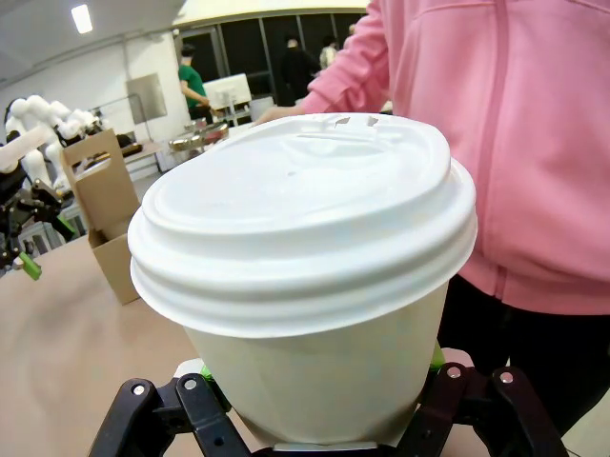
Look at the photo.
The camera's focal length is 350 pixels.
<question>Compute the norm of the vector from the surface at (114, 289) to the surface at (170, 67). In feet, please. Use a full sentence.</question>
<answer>The direct distance between the surface at (114, 289) and the surface at (170, 67) works out to 19.9 ft.</answer>
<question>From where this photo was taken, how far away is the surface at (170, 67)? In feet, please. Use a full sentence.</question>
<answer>From the viewpoint of this photo, the surface at (170, 67) is 17.2 ft away.</answer>
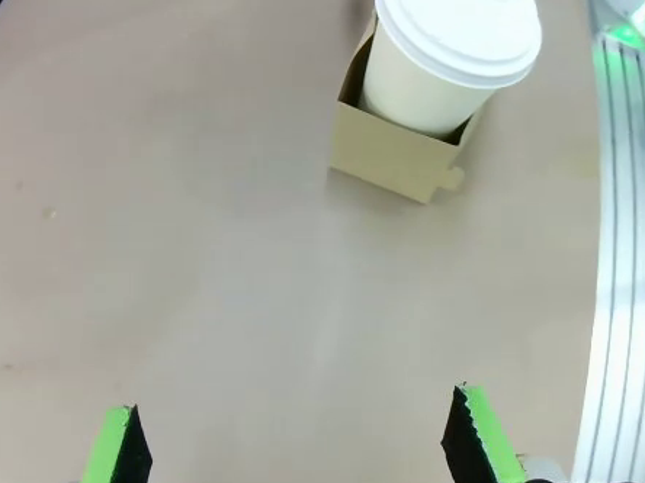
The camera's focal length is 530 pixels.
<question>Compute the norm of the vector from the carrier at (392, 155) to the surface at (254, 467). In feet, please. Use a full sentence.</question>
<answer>The direct distance between the carrier at (392, 155) and the surface at (254, 467) works out to 0.8 ft.</answer>
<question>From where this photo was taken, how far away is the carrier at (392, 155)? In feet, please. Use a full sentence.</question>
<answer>From the viewpoint of this photo, the carrier at (392, 155) is 1.2 ft away.</answer>
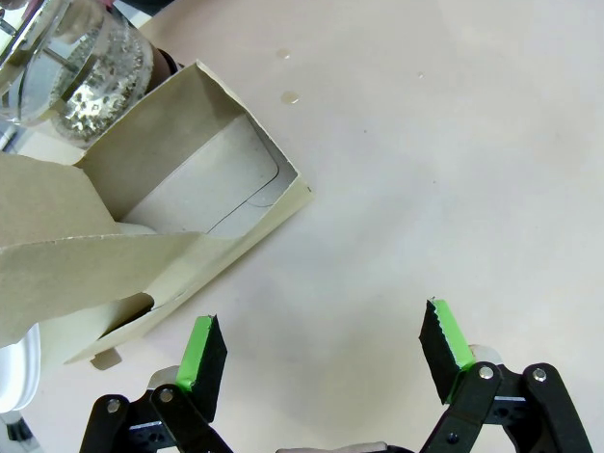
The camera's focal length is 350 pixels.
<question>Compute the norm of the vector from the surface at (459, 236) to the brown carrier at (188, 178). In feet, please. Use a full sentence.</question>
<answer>The direct distance between the surface at (459, 236) and the brown carrier at (188, 178) works out to 0.7 ft.</answer>
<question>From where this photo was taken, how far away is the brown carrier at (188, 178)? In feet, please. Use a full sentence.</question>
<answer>From the viewpoint of this photo, the brown carrier at (188, 178) is 0.8 ft away.</answer>
